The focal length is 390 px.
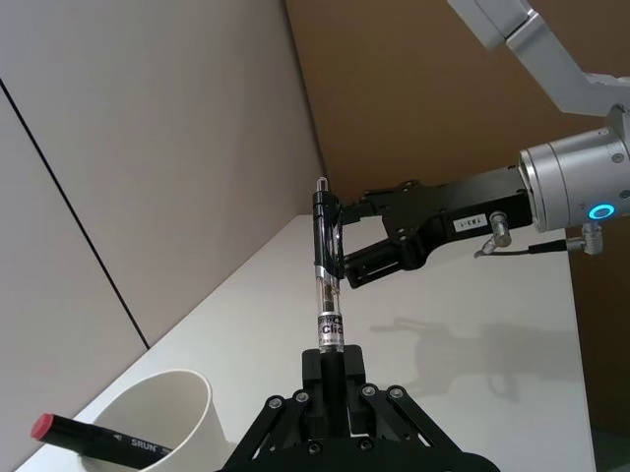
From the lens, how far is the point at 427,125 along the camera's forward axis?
778 mm

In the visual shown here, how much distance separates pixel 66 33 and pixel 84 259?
26.4cm

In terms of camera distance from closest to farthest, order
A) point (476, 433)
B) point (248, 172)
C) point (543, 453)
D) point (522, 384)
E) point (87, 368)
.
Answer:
point (543, 453) < point (476, 433) < point (522, 384) < point (87, 368) < point (248, 172)

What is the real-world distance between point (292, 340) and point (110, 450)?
0.828 feet

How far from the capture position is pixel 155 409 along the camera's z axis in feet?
0.995

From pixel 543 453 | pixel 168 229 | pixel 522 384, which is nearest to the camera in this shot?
pixel 543 453

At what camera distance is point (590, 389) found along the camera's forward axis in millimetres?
867

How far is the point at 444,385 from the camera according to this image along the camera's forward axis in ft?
1.226

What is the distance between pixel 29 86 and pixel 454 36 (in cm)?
64.5

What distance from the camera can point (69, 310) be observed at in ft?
1.474

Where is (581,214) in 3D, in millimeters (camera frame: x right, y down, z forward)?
(164, -10, 239)

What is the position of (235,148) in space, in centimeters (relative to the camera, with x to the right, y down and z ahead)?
(-14.7, -14.7, 70.2)

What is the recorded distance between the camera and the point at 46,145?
1.406 feet

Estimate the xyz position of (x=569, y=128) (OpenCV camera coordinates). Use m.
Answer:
(0.437, -0.177, 0.665)

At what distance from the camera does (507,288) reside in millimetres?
494

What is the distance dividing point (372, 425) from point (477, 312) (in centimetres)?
36.2

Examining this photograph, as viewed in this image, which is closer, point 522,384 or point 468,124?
point 522,384

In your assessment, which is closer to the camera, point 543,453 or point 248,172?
point 543,453

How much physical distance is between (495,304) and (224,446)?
34.7 centimetres

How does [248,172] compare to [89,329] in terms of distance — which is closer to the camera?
[89,329]

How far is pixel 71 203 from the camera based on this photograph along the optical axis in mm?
451

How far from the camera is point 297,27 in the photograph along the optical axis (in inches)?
32.05

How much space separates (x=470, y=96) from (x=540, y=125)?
13.3 cm
